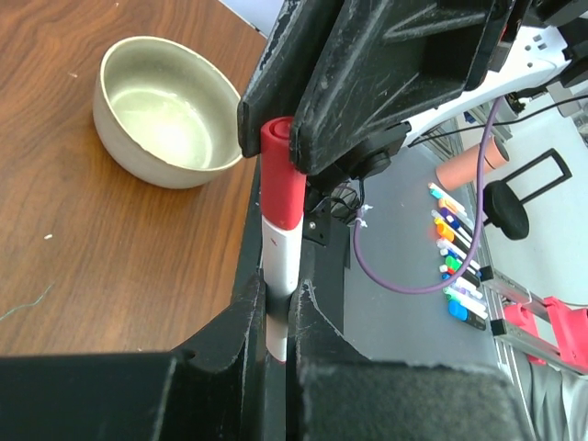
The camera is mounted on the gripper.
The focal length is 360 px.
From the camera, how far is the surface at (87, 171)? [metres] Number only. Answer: 0.308
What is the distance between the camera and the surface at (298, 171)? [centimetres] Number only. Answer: 8.8
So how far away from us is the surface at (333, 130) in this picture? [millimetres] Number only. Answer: 83
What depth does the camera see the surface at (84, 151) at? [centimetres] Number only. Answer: 31.3
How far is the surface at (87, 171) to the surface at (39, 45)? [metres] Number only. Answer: 0.130
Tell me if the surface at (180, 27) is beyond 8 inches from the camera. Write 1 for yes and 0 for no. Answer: 1
